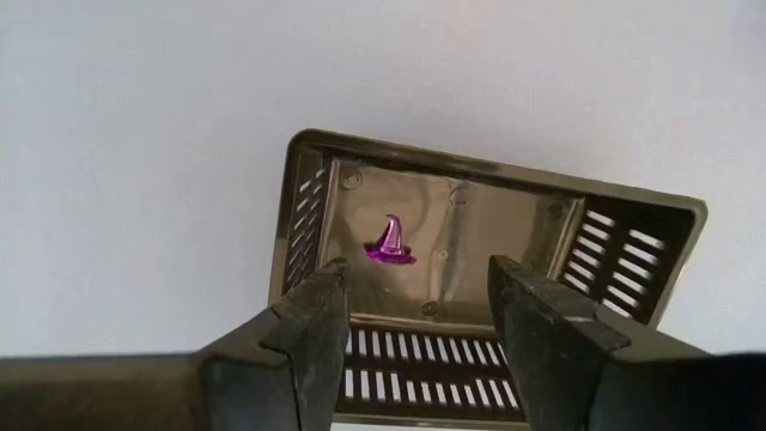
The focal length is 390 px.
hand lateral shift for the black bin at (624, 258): 3.7 inches right
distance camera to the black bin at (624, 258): 6.6 inches
